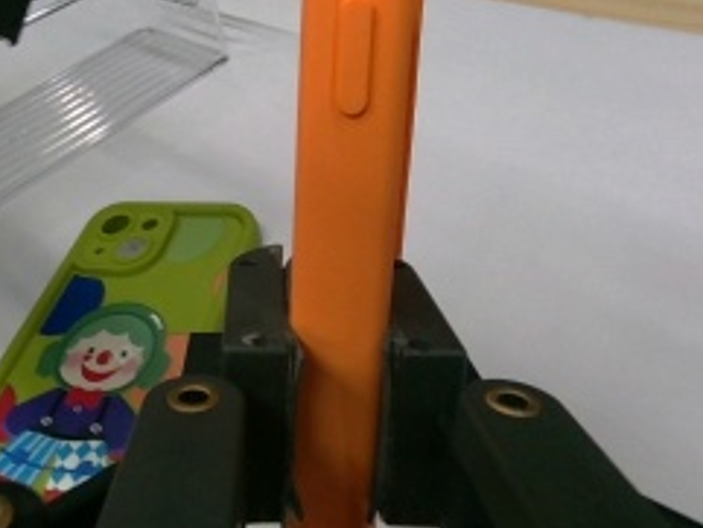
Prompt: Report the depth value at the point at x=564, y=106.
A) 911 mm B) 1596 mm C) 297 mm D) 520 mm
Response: C

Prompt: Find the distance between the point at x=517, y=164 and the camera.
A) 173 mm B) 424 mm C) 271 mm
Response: C

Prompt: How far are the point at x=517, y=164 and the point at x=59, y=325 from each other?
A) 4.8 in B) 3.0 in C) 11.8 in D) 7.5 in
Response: D

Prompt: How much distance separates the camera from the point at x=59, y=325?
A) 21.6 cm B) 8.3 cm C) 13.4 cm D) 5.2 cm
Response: A

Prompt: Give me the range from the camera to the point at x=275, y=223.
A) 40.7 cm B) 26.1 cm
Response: B

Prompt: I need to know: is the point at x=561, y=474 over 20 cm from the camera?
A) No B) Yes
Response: A

